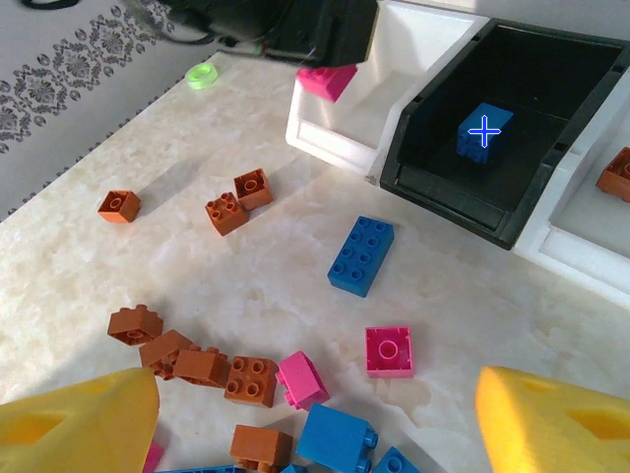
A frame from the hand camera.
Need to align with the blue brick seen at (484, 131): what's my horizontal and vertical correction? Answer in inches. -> Right 5.8 in and up 0.5 in.
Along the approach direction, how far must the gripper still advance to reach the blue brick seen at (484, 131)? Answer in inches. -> 10.8 in.
